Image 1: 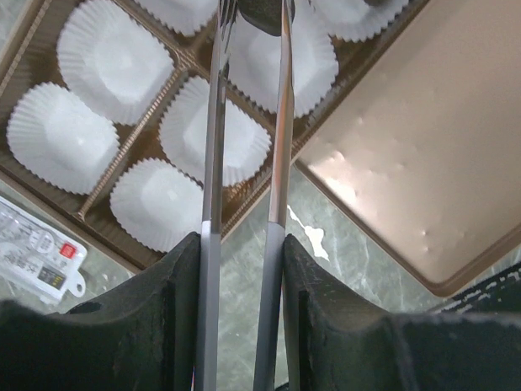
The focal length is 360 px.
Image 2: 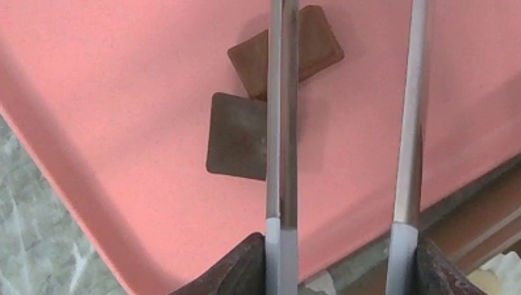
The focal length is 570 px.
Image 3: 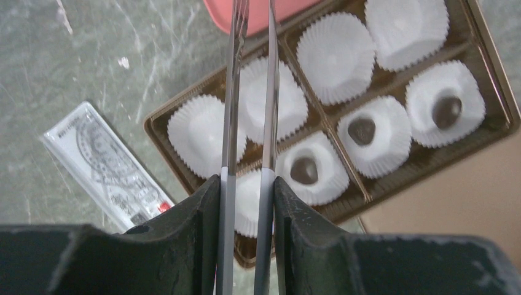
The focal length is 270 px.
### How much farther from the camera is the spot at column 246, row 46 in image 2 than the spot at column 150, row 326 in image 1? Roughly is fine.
12 cm.

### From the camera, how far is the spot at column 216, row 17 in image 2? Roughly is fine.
21 cm.

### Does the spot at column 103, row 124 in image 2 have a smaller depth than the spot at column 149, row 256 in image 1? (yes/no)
Yes.

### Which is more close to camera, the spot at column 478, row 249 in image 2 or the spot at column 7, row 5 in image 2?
The spot at column 478, row 249 in image 2.

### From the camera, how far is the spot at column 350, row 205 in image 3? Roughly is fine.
29 cm.

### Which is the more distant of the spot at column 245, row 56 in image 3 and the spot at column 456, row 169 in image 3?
The spot at column 456, row 169 in image 3.

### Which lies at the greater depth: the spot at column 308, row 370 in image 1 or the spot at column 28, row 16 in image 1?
The spot at column 28, row 16 in image 1.

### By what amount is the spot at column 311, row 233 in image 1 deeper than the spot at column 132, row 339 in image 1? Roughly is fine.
27 cm.

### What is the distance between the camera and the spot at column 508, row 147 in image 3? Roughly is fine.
31 cm.

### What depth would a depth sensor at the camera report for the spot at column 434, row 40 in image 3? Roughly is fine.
27 cm.

